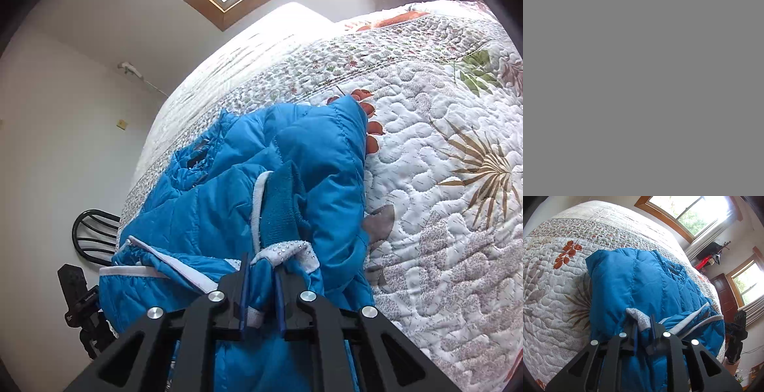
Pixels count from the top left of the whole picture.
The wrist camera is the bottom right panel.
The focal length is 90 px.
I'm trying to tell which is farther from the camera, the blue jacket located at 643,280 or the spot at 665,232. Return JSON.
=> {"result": "spot at 665,232"}
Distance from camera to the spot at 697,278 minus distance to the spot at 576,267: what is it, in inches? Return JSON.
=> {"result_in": 14.1}
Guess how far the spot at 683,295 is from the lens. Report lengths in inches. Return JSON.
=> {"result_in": 8.7}
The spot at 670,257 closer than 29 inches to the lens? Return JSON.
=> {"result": true}
